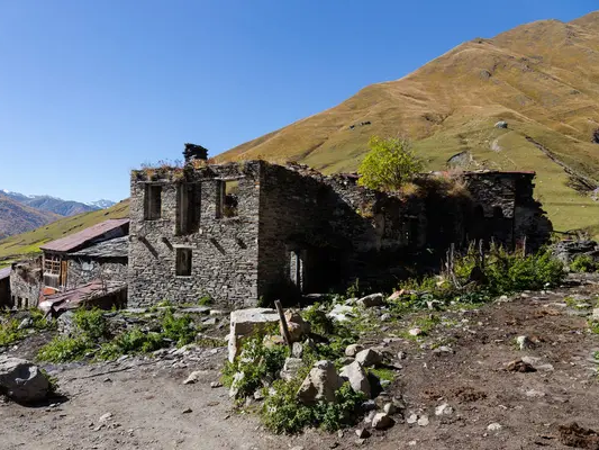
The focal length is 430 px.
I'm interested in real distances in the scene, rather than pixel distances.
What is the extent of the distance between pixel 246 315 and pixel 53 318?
13.2 meters

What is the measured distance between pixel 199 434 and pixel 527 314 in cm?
904

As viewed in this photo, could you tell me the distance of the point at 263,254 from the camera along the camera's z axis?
17.0m

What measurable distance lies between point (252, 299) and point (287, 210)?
4.11m

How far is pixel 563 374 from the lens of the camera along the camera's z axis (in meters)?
7.62

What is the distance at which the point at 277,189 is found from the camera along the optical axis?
17761 mm

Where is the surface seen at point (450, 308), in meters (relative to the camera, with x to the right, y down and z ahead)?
(4.44, 2.48, 12.75)

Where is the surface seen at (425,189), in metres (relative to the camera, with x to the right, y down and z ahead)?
(6.55, -1.85, 22.45)

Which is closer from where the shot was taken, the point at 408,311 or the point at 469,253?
the point at 408,311

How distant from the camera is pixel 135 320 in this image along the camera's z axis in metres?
15.6

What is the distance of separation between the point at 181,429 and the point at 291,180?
12.5 meters

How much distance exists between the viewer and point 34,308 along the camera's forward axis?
2387 cm

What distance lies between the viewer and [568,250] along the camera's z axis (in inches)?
797

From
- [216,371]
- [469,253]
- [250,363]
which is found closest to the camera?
[250,363]

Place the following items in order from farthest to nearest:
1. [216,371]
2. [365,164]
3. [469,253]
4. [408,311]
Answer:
1. [365,164]
2. [469,253]
3. [408,311]
4. [216,371]

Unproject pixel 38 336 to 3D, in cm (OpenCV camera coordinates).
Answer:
(-1049, 450, 1684)

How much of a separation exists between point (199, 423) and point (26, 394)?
15.4 ft

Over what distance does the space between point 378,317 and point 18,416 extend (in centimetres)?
904

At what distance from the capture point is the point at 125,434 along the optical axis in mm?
7559

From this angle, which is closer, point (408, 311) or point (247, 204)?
point (408, 311)

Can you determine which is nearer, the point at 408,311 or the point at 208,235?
the point at 408,311

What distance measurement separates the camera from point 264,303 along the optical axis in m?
16.9

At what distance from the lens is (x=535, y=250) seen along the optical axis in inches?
881
